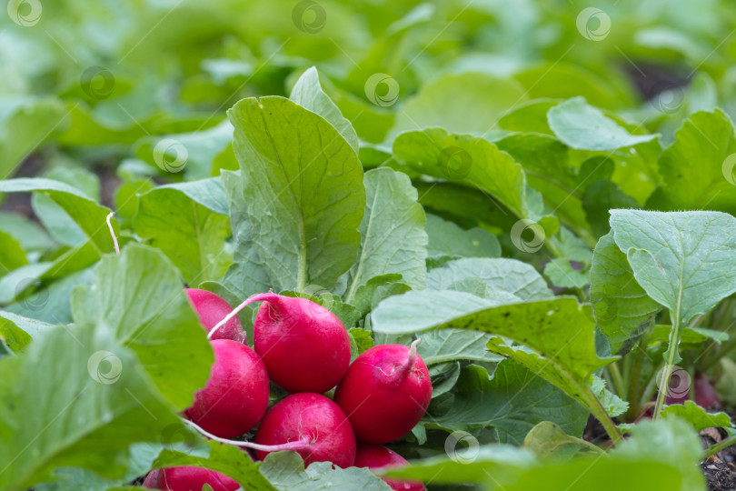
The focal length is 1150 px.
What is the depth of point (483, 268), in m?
0.45
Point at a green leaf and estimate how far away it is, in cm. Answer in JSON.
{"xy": [517, 323], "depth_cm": 35.0}
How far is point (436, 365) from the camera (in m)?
0.41
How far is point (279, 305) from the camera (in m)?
0.37
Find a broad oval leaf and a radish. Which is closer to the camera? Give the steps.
Broad oval leaf: pixel (297, 191), depth ≈ 40.5 cm
Radish: pixel (298, 342), depth ≈ 36.8 cm
Compare the depths: 36.8 < 40.5
Closer: radish
